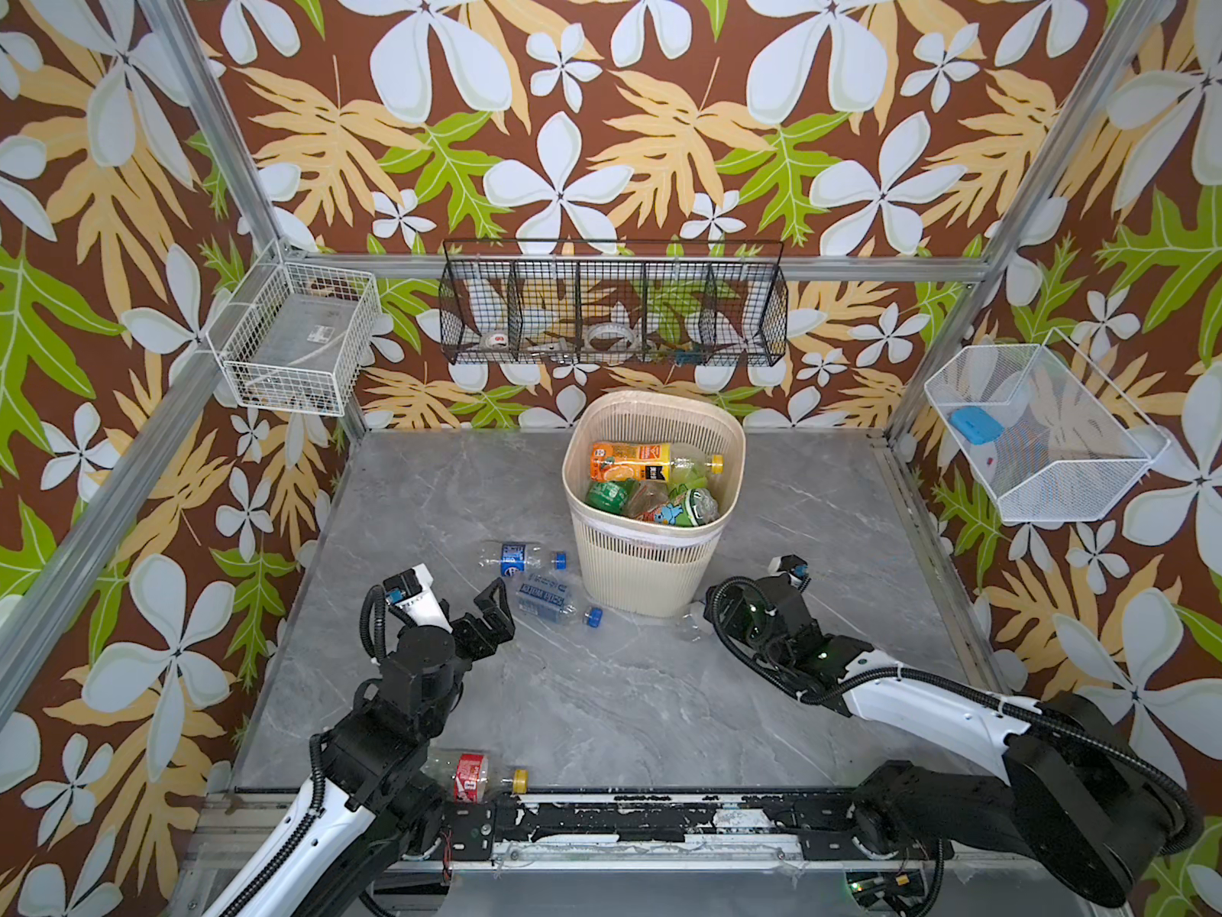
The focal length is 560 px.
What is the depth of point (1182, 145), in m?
0.64
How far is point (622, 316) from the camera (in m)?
1.01
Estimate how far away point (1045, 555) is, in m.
0.83
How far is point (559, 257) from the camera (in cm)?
93.8
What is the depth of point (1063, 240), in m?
0.81
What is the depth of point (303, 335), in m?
0.87
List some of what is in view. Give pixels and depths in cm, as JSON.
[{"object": "soda water bottle blue cap", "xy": [545, 597], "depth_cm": 92.0}, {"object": "green bottle yellow cap", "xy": [609, 495], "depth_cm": 89.2}, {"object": "black base rail", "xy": [852, 823], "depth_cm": 74.0}, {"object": "cream slatted plastic bin", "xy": [641, 580], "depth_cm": 93.7}, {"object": "blue item in right basket", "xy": [980, 427], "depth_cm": 87.5}]
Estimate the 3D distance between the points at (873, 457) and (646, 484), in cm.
61.3
